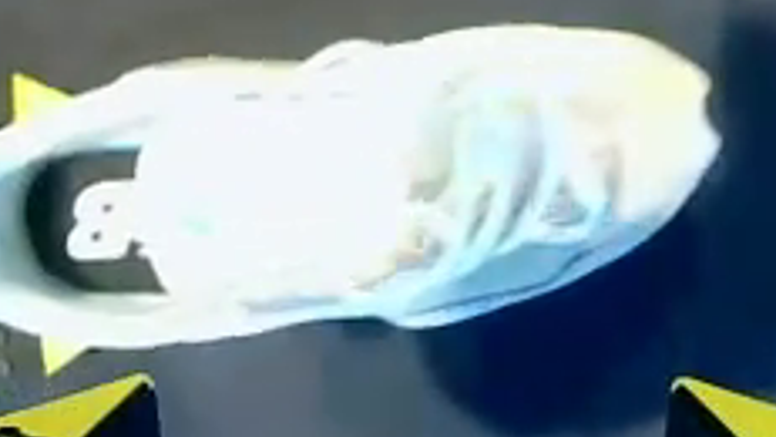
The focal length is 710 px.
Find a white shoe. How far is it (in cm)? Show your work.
Pixel: (441, 179)
Edge pixels: (300, 66), (330, 316)
Apparent span = sqrt((330 - 300)^2 + (316 - 66)^2) = 252 px
True span ≈ 7.6 cm
Depth = focal length * true span / apparent span = 710 * 7.6 / 252 = 21.4 cm
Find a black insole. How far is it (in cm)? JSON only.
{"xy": [75, 233], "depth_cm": 25.5}
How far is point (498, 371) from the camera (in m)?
0.291
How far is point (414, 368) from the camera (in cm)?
29.2
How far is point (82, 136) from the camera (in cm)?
22.6
